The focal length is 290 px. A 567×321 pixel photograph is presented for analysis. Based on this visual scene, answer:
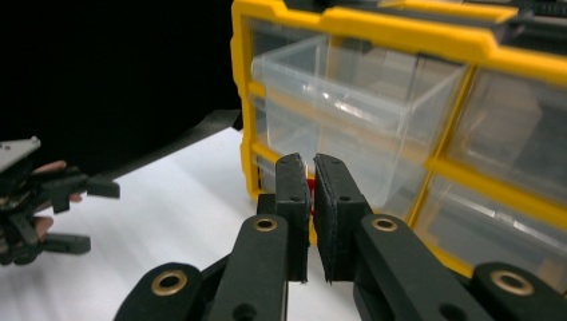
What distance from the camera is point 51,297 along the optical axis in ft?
1.213

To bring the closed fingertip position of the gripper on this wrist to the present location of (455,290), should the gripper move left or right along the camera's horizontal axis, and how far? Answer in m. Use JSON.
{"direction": "right", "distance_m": 0.021}

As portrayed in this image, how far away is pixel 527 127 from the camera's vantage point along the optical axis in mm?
193

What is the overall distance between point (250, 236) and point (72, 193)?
0.398m

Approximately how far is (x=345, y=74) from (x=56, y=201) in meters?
0.374

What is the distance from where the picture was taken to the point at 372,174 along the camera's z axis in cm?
19.4

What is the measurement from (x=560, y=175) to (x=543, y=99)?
5.5cm

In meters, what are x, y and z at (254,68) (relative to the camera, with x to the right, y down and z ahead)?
(-0.020, -0.066, 0.211)

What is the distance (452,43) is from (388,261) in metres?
0.195

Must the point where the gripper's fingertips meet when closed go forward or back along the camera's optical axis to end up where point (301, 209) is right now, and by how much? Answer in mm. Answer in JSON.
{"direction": "back", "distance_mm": 34}

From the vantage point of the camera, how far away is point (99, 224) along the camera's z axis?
1.532 ft

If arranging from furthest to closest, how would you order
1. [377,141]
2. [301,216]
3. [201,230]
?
[201,230] > [377,141] > [301,216]

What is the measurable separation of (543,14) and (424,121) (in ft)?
4.915

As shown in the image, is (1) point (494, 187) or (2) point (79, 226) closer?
(1) point (494, 187)

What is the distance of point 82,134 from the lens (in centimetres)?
124.6

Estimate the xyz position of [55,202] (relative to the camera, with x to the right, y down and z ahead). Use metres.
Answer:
(-0.283, 0.053, 0.359)

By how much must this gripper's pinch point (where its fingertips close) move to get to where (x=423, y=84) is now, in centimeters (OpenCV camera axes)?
(9.3, -6.1, 9.7)

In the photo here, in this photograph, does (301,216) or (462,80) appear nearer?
(301,216)

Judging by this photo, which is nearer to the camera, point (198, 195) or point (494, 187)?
point (494, 187)

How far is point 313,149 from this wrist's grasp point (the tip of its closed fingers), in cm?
11.1

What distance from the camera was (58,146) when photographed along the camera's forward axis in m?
1.203

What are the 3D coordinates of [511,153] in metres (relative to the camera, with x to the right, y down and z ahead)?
(0.164, -0.005, 0.207)

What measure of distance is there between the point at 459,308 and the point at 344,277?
3.7 centimetres

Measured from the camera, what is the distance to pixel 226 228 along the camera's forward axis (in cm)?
46.0

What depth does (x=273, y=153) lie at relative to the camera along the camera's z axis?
0.412m

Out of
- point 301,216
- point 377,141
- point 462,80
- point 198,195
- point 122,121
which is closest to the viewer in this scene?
point 301,216

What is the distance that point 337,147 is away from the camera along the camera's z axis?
0.203m
